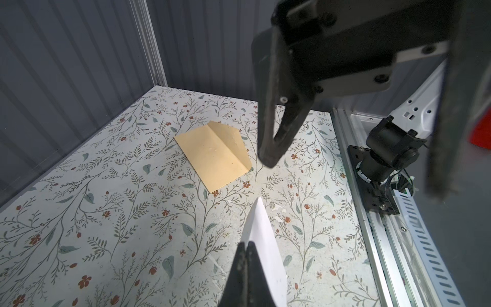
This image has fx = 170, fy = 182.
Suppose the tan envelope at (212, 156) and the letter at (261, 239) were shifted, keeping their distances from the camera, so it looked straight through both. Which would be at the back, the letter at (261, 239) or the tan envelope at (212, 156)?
the tan envelope
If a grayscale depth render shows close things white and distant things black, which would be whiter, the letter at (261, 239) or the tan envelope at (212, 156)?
the letter
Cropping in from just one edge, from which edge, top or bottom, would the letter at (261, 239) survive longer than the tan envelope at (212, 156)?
top
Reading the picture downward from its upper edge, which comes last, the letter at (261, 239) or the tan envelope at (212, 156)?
the letter
